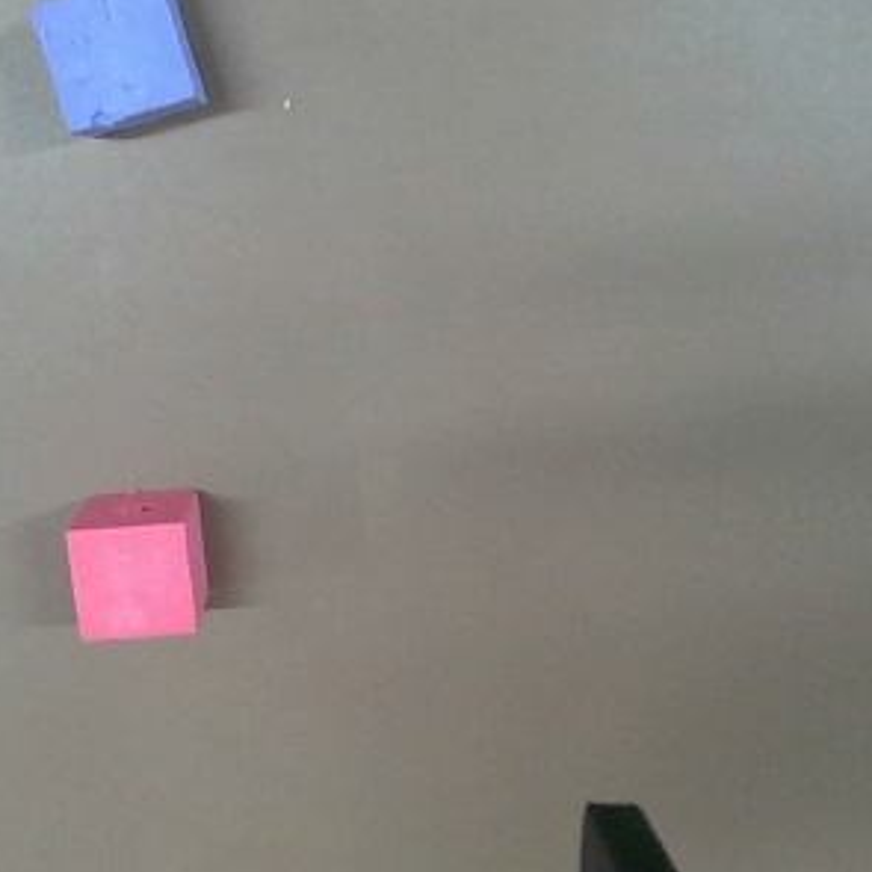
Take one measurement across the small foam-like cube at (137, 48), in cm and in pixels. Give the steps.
Physical size ≈ 6.4 cm
Edges: (50, 76), (185, 33)
Apparent size = √((185 - 50)² + (76 - 33)²) = 142 px
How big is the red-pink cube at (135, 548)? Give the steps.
Physical size ≈ 7.4 cm
Edges: (131, 495), (142, 637)
Apparent size = √((142 - 131)² + (637 - 495)²) = 142 px
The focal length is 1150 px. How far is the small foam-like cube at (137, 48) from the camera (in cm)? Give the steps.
Depth = focal length · physical size / apparent size = 1150 · 6.4 / 142 = 51.8 cm
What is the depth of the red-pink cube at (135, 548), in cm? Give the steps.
Depth = focal length · physical size / apparent size = 1150 · 7.4 / 142 = 59.9 cm
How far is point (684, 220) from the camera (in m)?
0.589
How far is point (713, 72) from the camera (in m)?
0.573
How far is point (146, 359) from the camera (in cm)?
60.4
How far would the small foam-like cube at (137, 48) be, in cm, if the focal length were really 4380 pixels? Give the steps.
Depth = focal length · physical size / apparent size = 4380 · 6.4 / 142 = 197.4 cm
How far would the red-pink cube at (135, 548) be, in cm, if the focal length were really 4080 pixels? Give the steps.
Depth = focal length · physical size / apparent size = 4080 · 7.4 / 142 = 212.6 cm
